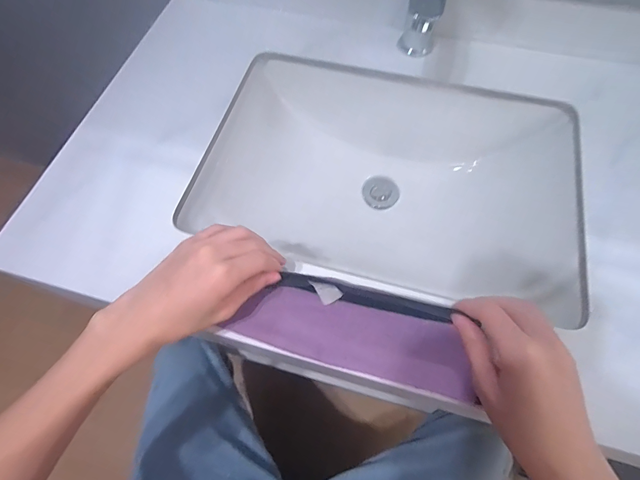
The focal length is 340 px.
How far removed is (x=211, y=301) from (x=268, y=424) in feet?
3.447

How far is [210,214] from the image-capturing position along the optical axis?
44.6cm

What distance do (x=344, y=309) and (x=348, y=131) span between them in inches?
12.91

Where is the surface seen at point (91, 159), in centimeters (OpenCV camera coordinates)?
(-27.4, -9.6, 40.8)

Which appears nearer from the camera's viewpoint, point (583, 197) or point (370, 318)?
point (370, 318)

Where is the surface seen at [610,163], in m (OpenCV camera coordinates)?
(0.341, -0.089, 0.397)

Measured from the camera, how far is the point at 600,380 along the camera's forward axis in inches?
11.94

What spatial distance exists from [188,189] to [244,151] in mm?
114

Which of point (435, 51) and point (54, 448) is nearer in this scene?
point (54, 448)

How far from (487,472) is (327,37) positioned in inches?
27.35

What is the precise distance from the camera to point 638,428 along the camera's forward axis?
28.3 cm

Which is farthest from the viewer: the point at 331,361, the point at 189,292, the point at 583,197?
the point at 583,197

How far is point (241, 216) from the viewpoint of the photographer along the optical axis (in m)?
0.489

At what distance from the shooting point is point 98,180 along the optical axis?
0.395 m

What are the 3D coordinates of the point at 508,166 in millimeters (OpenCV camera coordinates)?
(275, -107, 494)

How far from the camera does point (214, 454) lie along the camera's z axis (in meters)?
0.524

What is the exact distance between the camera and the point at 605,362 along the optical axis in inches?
12.28

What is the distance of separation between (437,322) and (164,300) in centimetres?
23.9

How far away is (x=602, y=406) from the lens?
0.294 m

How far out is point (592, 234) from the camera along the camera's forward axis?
0.362 m

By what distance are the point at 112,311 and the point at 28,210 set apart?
22.5cm

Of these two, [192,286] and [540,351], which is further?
[192,286]

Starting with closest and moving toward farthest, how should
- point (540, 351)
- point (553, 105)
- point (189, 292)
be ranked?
1. point (540, 351)
2. point (189, 292)
3. point (553, 105)
